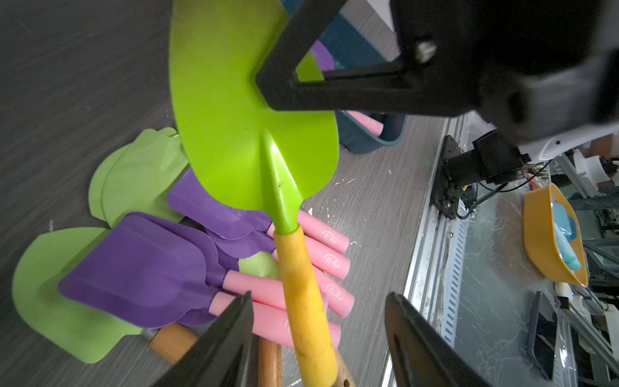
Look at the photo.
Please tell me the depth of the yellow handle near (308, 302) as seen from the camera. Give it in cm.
Approximately 11.6 cm.

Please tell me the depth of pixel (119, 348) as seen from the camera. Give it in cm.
Approximately 17.6 cm.

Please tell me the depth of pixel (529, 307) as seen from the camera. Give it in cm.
Approximately 49.2 cm.

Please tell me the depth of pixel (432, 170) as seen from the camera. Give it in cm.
Approximately 46.5 cm.

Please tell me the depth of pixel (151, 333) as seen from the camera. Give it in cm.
Approximately 17.6 cm.

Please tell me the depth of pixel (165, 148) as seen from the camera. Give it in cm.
Approximately 21.5 cm.

